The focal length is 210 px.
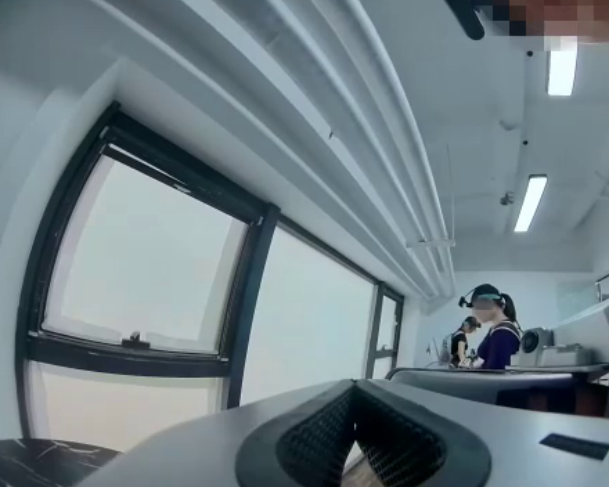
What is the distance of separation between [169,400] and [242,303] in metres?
0.564

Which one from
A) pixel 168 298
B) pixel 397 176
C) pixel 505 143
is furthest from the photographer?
pixel 505 143

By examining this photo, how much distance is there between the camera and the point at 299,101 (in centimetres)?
82.7

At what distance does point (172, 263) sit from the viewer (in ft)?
2.854

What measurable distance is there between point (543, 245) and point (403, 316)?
9.462 ft

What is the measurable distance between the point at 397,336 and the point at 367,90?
9.572 feet

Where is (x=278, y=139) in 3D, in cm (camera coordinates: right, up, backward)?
(-12.5, 47.0, -93.7)

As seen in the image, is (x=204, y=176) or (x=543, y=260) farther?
(x=543, y=260)

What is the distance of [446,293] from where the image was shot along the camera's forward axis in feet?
9.599

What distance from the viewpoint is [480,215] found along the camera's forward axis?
2607mm

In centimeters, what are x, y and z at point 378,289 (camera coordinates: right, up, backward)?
(83.7, -52.2, -224.0)

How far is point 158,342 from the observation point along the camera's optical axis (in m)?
0.775

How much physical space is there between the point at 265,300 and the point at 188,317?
43.7 cm

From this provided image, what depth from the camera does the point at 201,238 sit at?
97.6 centimetres

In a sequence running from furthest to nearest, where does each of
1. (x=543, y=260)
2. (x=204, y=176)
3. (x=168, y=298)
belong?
(x=543, y=260) > (x=204, y=176) > (x=168, y=298)

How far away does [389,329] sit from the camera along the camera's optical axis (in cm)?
245.8

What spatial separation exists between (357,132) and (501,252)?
12.047 ft

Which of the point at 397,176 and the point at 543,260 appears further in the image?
the point at 543,260

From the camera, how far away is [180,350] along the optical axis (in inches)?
32.52

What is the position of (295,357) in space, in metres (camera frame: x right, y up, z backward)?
(-0.085, -0.769, -1.306)

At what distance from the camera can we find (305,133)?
0.980 m

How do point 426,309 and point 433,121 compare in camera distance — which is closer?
point 433,121

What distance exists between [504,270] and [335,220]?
134.87 inches
